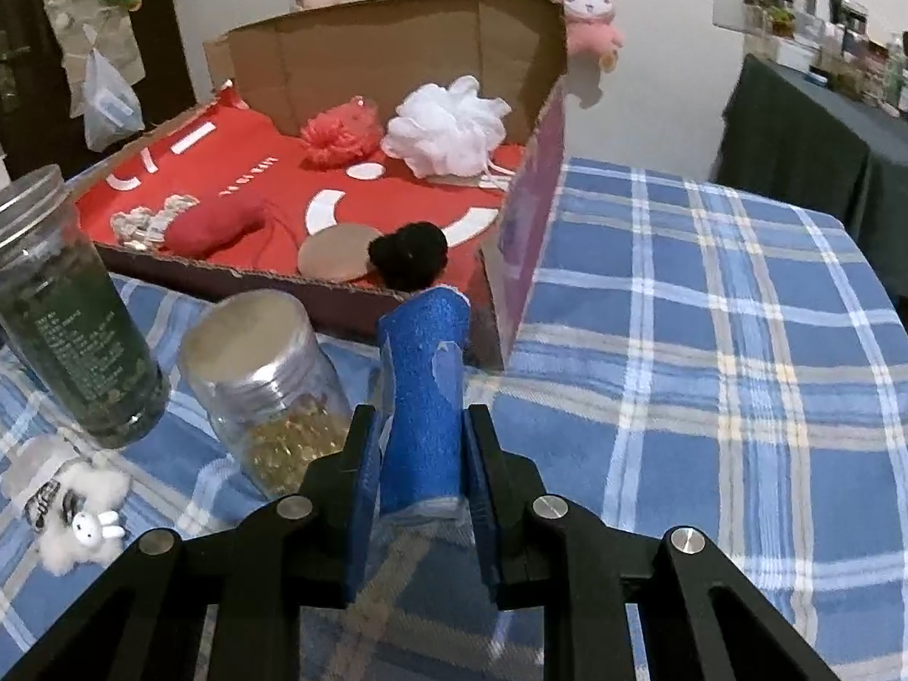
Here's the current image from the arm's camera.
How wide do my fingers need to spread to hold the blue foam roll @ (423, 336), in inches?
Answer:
0.8 inches.
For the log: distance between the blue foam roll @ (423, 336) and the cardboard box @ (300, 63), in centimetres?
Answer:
39.9 centimetres.
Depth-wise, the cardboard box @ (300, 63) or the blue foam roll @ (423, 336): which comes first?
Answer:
The blue foam roll.
